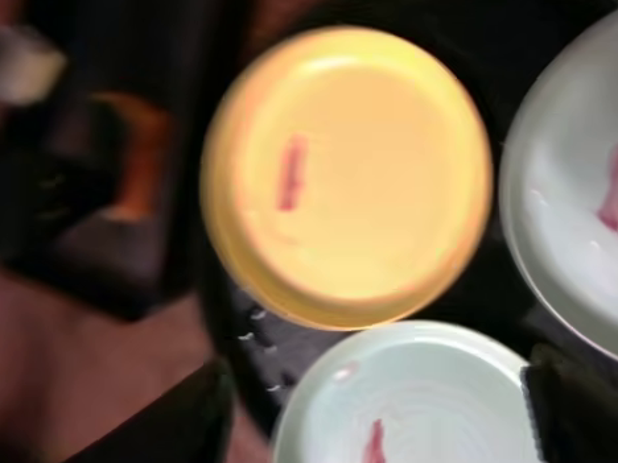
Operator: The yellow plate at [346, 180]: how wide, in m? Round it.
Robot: 0.19 meters, roughly.
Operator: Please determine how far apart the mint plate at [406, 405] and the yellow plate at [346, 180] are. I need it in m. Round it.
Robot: approx 0.15 meters
